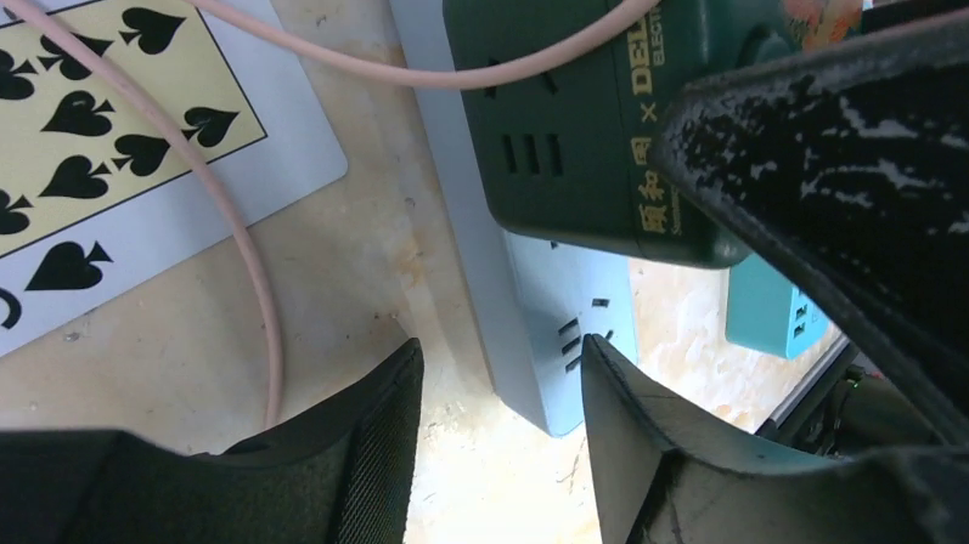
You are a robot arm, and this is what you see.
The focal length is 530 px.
Which way does the playing card at x=96, y=207 have to go in the picture to reach the pale blue power strip at x=777, y=322? Up or down?
down
Given that the pale blue power strip at x=777, y=322 won't move, must the playing card at x=96, y=207 go left or right to reach it?
right
If the gripper picked up the playing card at x=96, y=207, would it bring it closer to the camera or farther from the camera to place it at the pale blue power strip at x=777, y=322?
farther
